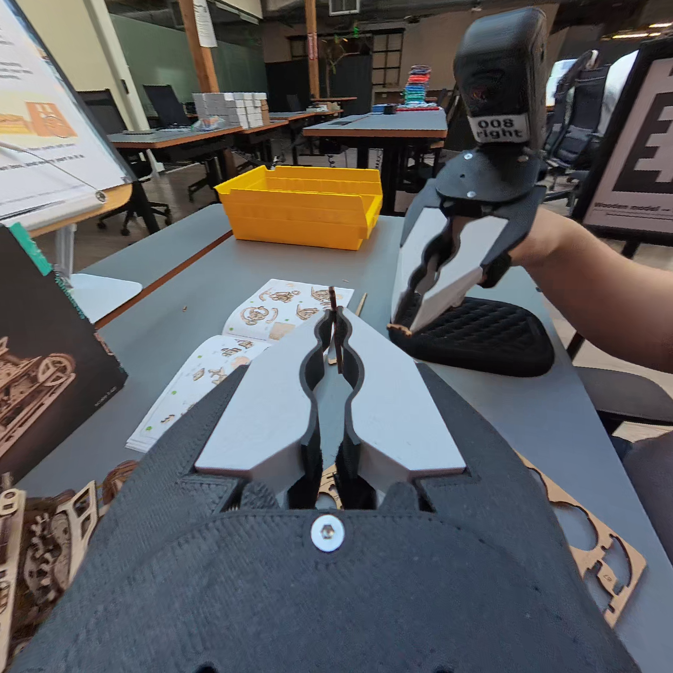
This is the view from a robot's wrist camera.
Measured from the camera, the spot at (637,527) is 198 mm away.
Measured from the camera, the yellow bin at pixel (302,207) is 508 mm away.
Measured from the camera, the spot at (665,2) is 4450 mm away.
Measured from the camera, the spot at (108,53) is 3685 mm away.
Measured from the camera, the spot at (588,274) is 273 mm away.
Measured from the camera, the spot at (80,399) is 258 mm away.
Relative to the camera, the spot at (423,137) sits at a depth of 1447 mm.
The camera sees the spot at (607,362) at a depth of 1276 mm.
